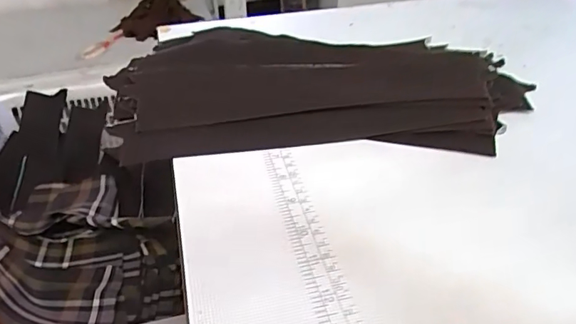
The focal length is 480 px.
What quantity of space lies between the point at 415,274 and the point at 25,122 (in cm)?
63.5

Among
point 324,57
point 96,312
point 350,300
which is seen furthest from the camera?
point 96,312

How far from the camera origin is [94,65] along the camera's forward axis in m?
1.656

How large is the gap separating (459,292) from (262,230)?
120 mm

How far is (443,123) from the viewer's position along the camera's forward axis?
1.227 feet

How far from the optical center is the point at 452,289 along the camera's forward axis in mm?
264

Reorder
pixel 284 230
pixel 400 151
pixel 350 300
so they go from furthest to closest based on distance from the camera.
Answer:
1. pixel 400 151
2. pixel 284 230
3. pixel 350 300

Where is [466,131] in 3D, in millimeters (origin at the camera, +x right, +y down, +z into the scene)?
(139, -24, 374)

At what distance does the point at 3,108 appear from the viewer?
66.4cm

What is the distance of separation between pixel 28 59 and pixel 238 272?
5.373 feet

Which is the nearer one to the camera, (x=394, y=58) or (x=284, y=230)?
(x=284, y=230)

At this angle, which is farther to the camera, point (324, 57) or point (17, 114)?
point (17, 114)

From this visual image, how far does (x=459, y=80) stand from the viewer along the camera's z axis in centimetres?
40.2

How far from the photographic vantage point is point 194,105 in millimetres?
391

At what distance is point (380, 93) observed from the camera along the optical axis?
0.384 metres

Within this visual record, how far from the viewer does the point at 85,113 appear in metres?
0.699

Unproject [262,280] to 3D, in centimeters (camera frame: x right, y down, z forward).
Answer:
(-1.4, 6.7, 27.1)

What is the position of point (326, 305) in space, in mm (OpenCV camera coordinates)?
(21, 77, 260)

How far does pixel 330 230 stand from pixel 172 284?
265mm

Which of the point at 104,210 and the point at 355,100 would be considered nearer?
the point at 355,100

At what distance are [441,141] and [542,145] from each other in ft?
0.284

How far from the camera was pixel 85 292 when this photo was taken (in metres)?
0.479

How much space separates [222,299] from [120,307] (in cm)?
25.8
